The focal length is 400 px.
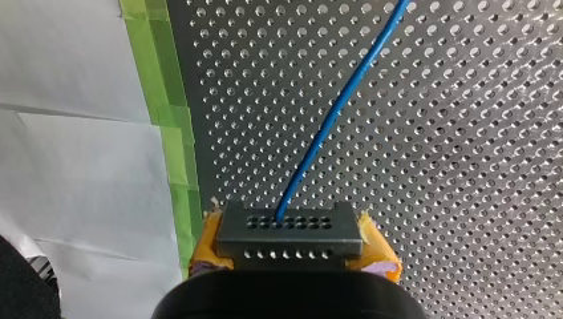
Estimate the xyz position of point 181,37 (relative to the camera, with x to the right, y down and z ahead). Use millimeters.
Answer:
(-105, -137, 414)

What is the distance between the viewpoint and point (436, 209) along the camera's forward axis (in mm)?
464

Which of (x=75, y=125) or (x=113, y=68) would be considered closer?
(x=113, y=68)

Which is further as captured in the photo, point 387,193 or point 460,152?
point 387,193

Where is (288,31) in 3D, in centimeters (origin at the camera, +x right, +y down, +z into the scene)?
(0.5, -13.6, 39.0)

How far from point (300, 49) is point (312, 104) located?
5.8 centimetres

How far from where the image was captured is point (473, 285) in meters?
0.512

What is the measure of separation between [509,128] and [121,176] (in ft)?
1.523

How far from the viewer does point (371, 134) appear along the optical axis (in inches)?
16.98

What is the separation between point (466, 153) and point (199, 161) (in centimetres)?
30.3

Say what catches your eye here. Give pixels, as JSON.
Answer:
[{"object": "blue cable", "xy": [332, 120]}, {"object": "dark grey connector", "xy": [288, 230]}]

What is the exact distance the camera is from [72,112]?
493 millimetres

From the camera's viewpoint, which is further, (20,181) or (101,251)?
(101,251)

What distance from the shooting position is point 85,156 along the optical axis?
53.0cm

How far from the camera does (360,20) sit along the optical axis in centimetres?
37.4

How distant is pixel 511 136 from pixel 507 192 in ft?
0.222

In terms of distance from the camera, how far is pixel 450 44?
37.0 centimetres

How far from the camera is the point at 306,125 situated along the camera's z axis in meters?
0.444
